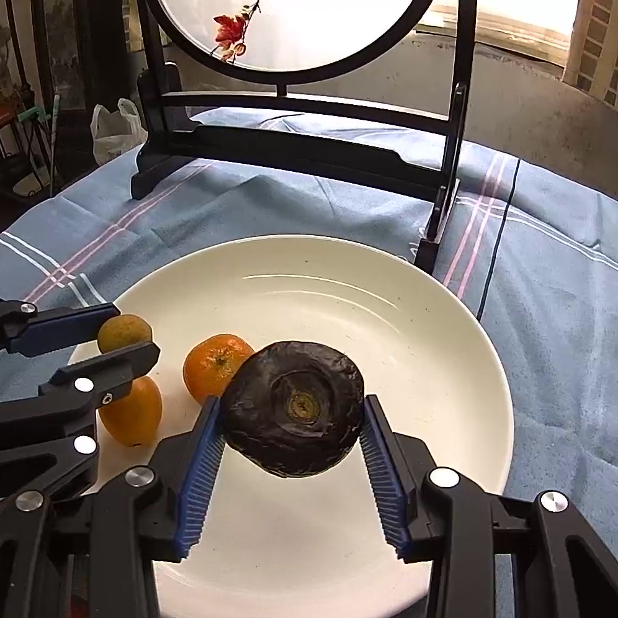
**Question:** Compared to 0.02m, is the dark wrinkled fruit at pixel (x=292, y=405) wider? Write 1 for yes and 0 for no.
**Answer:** 1

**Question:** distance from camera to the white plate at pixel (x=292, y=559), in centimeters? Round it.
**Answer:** about 15cm

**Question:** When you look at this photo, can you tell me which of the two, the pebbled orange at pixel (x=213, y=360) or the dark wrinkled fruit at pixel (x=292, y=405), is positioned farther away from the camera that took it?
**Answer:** the pebbled orange

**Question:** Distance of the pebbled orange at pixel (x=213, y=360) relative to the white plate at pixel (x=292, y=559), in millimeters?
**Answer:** about 110mm

